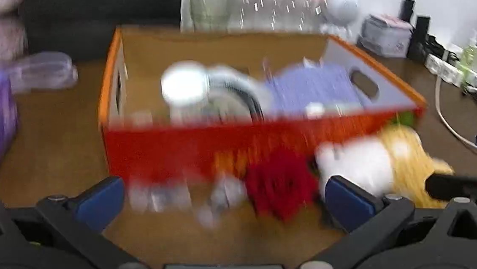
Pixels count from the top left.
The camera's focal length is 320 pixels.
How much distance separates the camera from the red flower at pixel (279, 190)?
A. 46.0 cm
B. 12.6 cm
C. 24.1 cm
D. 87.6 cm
C
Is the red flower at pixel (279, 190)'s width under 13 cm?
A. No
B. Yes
B
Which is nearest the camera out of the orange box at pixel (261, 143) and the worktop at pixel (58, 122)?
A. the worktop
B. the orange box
B
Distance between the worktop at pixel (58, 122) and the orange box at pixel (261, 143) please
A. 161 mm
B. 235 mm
B
